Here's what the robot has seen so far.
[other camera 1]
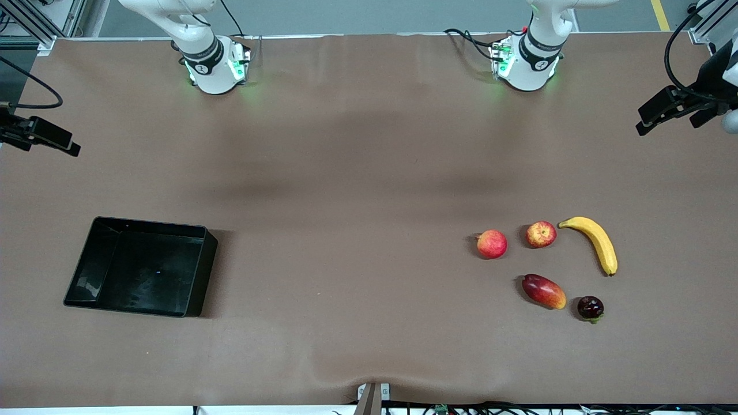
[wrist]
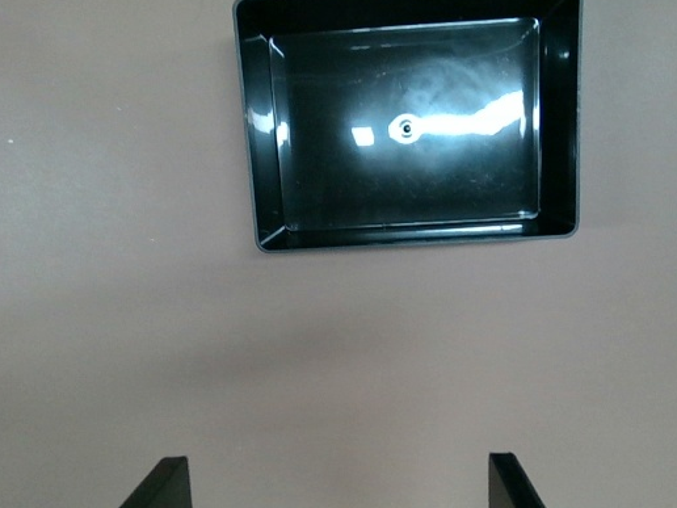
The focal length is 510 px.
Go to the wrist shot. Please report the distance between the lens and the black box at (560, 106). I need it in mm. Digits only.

522

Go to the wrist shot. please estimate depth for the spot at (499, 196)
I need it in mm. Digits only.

585

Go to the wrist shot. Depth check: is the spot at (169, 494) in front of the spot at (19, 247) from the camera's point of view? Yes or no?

Yes

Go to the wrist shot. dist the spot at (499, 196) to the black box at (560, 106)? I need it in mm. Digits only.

116

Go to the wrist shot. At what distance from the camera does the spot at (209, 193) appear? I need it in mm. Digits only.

622

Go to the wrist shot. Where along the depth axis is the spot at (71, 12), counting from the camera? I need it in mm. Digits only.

605

